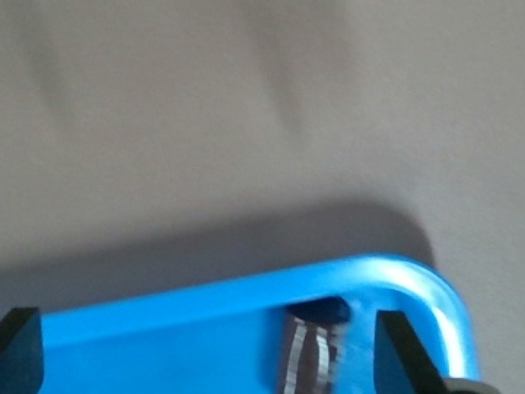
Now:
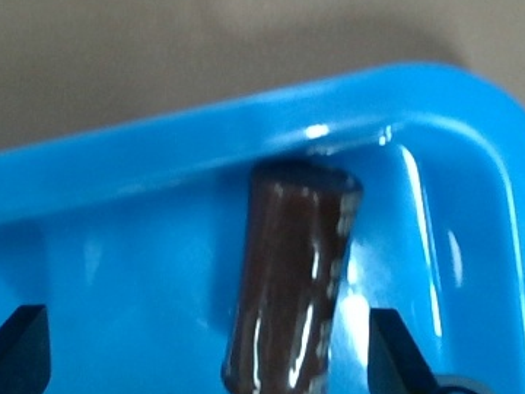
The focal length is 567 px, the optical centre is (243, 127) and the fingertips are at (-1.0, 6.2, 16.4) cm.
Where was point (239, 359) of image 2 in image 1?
out of view
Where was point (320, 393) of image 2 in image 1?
out of view
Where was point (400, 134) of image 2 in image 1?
[375, 292]
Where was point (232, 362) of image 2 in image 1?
out of view
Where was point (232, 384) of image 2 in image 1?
out of view
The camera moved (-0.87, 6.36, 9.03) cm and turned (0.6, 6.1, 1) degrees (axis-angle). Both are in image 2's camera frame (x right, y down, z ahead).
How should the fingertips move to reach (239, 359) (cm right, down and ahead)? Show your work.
Same point in image 1: out of view, so can't triangulate
Depth by eye ≈ 14.5 cm
Right of the camera = (x - centre x) × depth / focal length = (239 - 243) × 14.5 / 567 = -0.1 cm
Down from the camera = (y - centre y) × depth / focal length = (359 - 127) × 14.5 / 567 = 5.9 cm
From the fingertips = (right, down, depth) - fingertips = (-0.1, 5.9, 14.5) - (-1.0, 6.2, 16.4) = (0.9, -0.3, -1.9) cm
Between the fingers? yes
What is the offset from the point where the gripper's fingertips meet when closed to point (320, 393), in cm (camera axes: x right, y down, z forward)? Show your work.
Same point in image 1: out of view, so can't triangulate
Depth by eye ≈ 14.6 cm
Right of the camera = (x - centre x) × depth / focal length = (320 - 243) × 14.6 / 567 = 2.0 cm
Down from the camera = (y - centre y) × depth / focal length = (393 - 127) × 14.6 / 567 = 6.8 cm
From the fingertips = (right, down, depth) - fingertips = (2.0, 6.8, 14.6) - (-1.0, 6.2, 16.4) = (3.0, 0.6, -1.8) cm
Between the fingers? maybe
